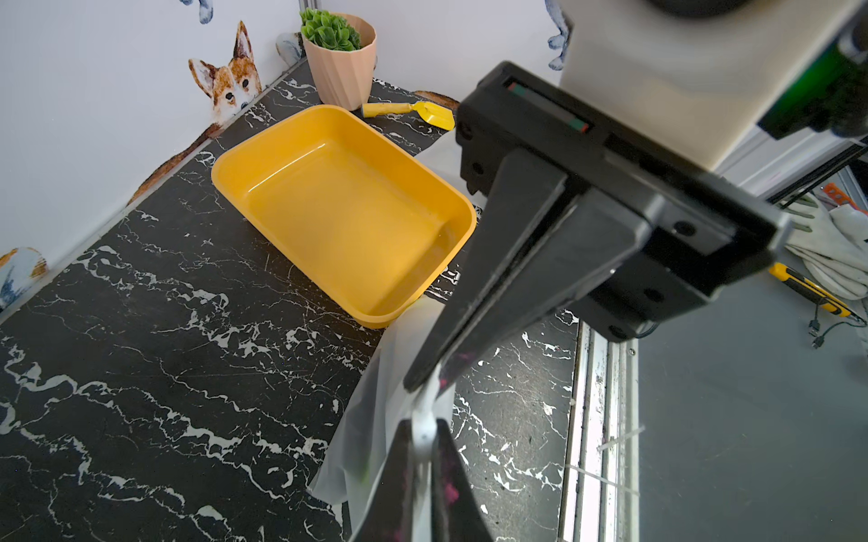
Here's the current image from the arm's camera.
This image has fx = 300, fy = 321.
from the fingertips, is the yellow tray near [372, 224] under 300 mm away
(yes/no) No.
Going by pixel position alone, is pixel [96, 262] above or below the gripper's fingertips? Above.
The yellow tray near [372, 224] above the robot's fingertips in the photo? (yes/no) Yes.
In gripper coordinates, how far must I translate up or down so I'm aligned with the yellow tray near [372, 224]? Down: 84 mm.
